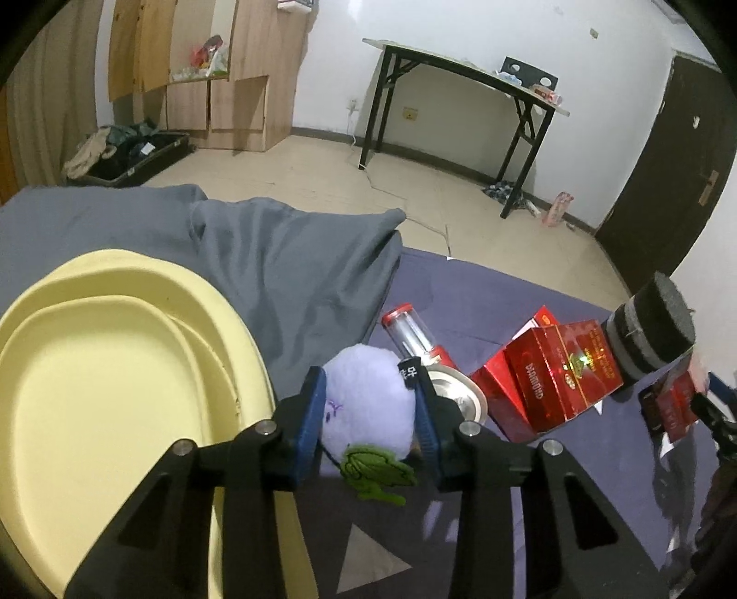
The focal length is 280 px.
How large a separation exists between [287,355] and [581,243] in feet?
8.04

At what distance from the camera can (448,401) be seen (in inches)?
3.65

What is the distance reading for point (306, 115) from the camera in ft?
4.91

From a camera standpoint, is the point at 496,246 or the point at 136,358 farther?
the point at 496,246

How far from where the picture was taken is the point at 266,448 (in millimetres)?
69

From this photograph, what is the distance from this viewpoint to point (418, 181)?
1573 millimetres

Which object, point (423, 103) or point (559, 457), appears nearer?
point (559, 457)

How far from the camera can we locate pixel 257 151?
4.407ft

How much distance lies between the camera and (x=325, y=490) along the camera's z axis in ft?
0.38

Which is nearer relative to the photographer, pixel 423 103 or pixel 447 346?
pixel 447 346

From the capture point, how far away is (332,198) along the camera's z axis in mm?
1250

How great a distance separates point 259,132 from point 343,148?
0.60 meters

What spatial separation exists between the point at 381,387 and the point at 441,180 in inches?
73.59

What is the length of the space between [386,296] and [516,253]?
1444 millimetres

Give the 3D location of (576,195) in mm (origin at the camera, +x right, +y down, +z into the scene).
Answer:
(1720, -981, 1687)

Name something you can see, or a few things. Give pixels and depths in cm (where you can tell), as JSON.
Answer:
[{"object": "lilac plush ball", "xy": [368, 406], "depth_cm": 10.3}, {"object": "grey cloth", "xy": [286, 257]}, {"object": "black foam cylinder", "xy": [653, 330]}, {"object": "yellow tray", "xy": [115, 396]}, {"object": "round metal tin", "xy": [461, 400]}, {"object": "red-capped clear tube", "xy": [408, 330]}]

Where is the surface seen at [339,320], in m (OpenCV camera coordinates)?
(-0.016, 0.002, 0.179)

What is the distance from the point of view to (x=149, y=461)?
0.09 metres
